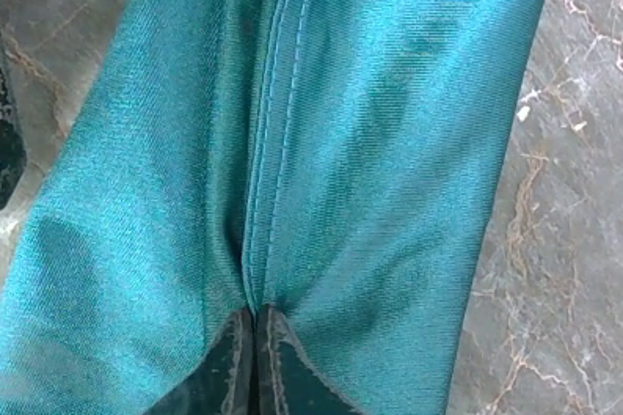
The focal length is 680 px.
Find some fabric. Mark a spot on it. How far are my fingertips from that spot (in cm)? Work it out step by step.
Where the fingertips would meet: pixel (256, 325), depth: about 15.0 cm
Fabric: pixel (273, 176), depth: about 14.8 cm
Forward = object depth - fingertip depth = 14.8 - 15.0 = -0.2 cm
Right of the fingertips: about 0.4 cm
Down from the fingertips: about -3.3 cm
Straight-line distance = sqrt(forward^2 + right^2 + down^2) = sqrt((-0.2)^2 + 0.4^2 + (-3.3)^2) = 3.3 cm
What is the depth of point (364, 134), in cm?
14.9
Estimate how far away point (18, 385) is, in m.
0.148
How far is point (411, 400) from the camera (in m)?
0.156
